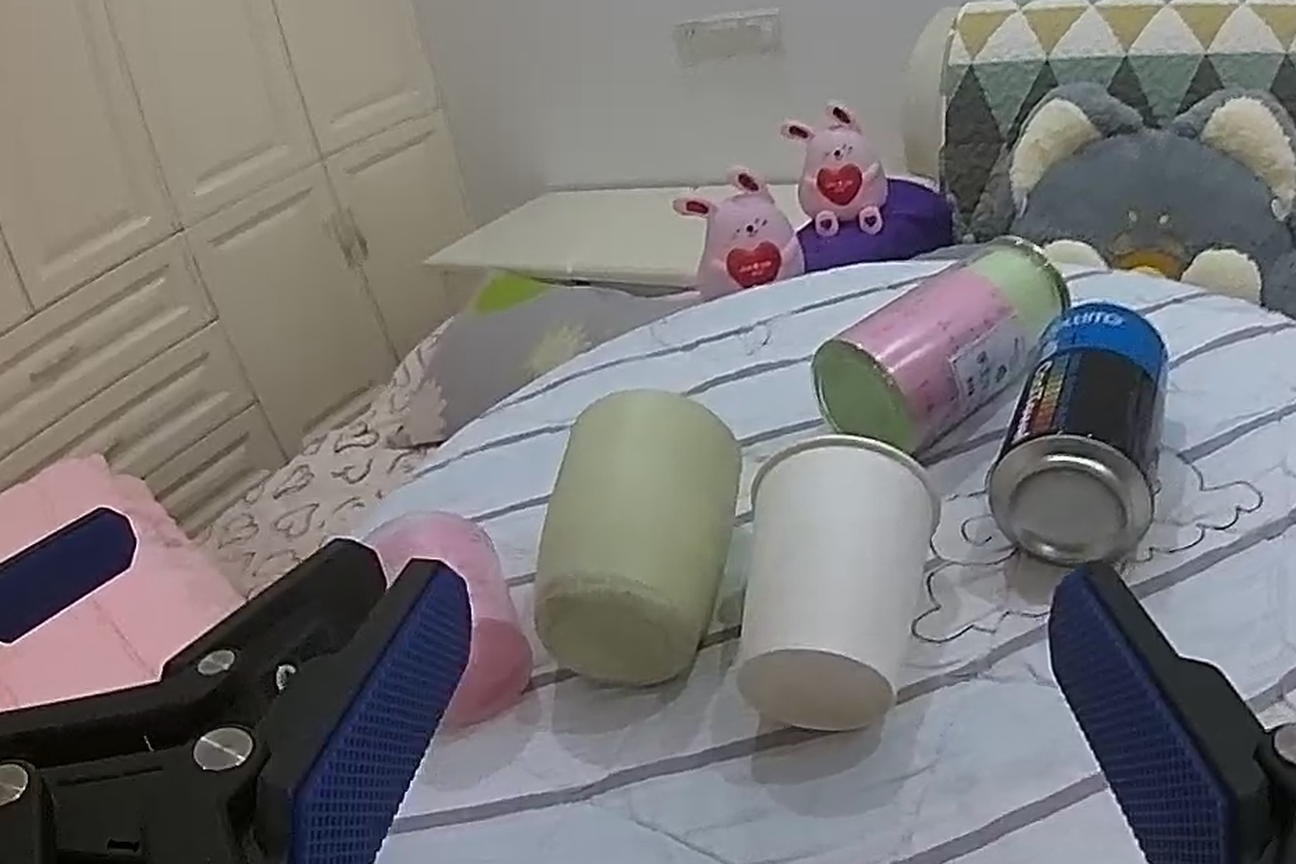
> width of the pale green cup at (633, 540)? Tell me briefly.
Somewhere near 70 mm.
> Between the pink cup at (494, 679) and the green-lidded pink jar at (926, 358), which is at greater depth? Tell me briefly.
Farther: the green-lidded pink jar
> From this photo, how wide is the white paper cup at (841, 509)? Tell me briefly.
58 mm or so.
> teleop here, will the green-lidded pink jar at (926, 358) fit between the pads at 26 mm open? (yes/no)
No
